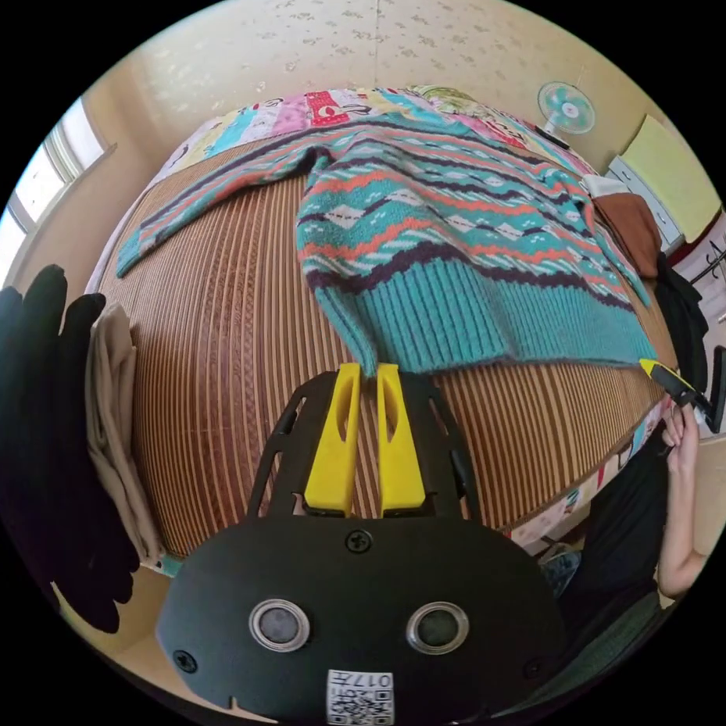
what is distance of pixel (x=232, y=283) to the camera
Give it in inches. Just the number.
10.1
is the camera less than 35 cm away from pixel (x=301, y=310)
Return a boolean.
true
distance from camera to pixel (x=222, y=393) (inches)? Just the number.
8.5
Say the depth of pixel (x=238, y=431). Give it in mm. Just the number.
206
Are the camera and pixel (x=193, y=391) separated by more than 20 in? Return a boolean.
false
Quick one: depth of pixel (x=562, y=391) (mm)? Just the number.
204
